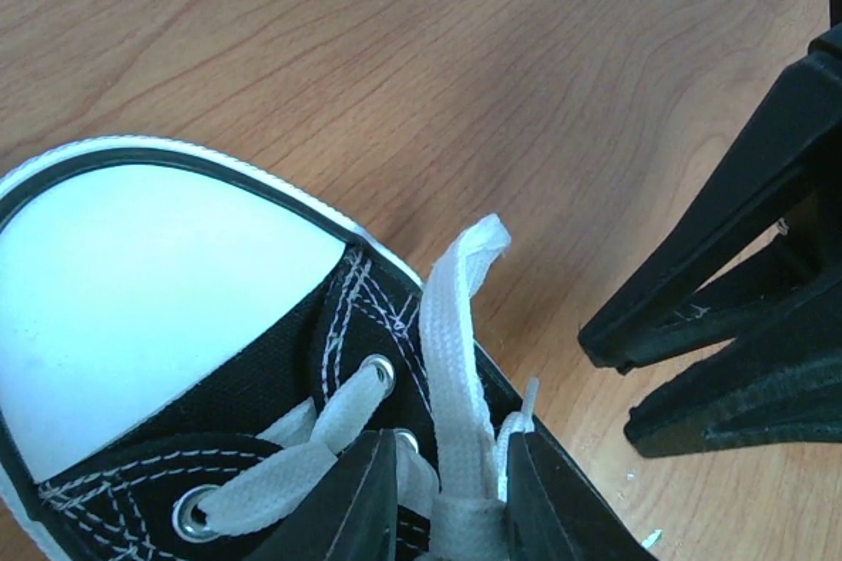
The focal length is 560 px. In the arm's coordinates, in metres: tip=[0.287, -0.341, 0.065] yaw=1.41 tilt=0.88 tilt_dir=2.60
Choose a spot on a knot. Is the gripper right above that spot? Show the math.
Knot: pixel (469, 533)
Spot straight below the gripper: (453, 467)
Gap right in the image ≈ 0.000 m
Gap up in the image ≈ -0.010 m
Image right, in the arm's axes = (cos(yaw), sin(yaw)) = (cos(1.41), sin(1.41)) = (0.160, 0.987)
Image up, in the arm's axes = (-sin(yaw), cos(yaw)) = (-0.987, 0.160)
Move = gap right · image right + gap up · image up = 0.000 · (0.160, 0.987) + (-0.010) · (-0.987, 0.160) = (0.010, -0.002) m
Target = tip + move = (0.287, -0.341) + (0.010, -0.002) = (0.297, -0.343) m
Distance to move = √(0.010² + (-0.002)²) = 0.010 m
Lined up (within 0.02 m)? 0.010 < 0.02, so yes
